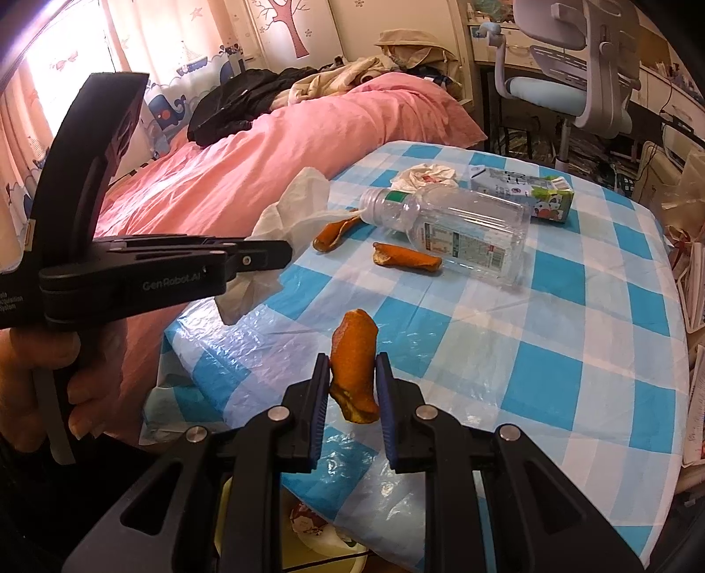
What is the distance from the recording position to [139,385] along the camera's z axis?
0.800ft

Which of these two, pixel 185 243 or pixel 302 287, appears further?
pixel 302 287

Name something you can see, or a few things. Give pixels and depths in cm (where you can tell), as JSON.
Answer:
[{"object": "bench", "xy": [551, 375], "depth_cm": 14.3}, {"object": "clear bottle", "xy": [458, 229]}]

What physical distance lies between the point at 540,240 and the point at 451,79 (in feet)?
2.43

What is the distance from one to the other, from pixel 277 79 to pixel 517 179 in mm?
1045

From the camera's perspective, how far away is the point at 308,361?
0.19 metres

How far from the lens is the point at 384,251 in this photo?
24.2 centimetres

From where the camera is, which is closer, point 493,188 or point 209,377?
point 209,377

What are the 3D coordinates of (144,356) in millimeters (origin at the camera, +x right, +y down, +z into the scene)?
(-243, 71, 244)

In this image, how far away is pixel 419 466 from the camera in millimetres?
61

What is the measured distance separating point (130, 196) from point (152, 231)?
0.88 meters

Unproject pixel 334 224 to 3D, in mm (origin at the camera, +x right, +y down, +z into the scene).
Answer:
(-18, -75, 276)

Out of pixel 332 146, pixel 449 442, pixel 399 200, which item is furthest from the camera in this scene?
pixel 332 146

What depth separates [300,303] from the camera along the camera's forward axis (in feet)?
0.77

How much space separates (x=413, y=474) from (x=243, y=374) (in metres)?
0.14

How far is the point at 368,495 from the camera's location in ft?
0.40

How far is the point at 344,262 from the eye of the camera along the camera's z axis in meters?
0.26

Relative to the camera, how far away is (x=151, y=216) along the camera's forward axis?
0.41 metres
